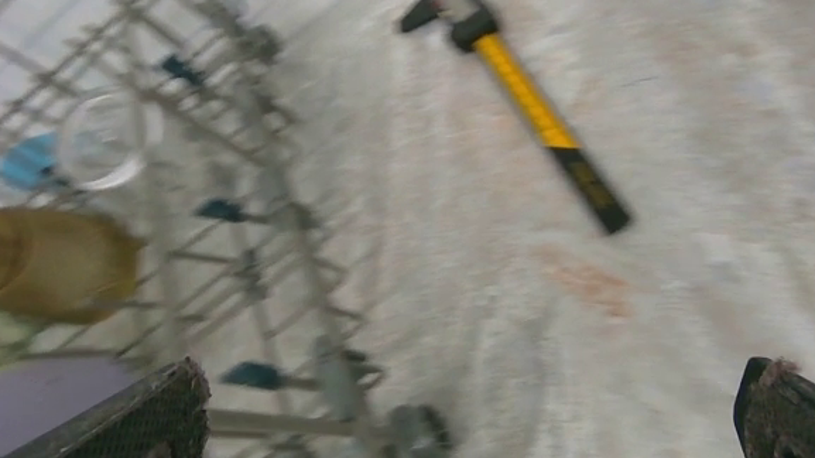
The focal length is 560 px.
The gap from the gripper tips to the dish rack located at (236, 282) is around 0.317 metres.
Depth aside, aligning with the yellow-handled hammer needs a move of 0.008 metres to the left and 0.023 metres up.
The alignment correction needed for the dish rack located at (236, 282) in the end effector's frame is 0.154 metres to the left and 0.146 metres down.
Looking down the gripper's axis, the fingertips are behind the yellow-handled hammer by 0.325 metres.
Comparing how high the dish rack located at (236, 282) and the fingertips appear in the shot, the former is higher.
